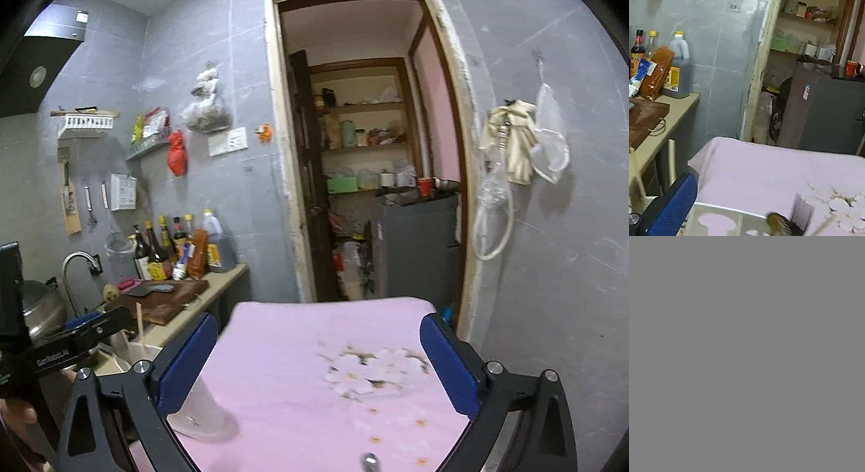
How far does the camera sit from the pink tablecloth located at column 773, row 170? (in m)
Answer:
0.48
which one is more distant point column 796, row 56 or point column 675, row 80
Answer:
point column 796, row 56
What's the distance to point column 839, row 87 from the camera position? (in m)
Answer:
1.19
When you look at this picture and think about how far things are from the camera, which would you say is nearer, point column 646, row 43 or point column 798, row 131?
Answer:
point column 646, row 43
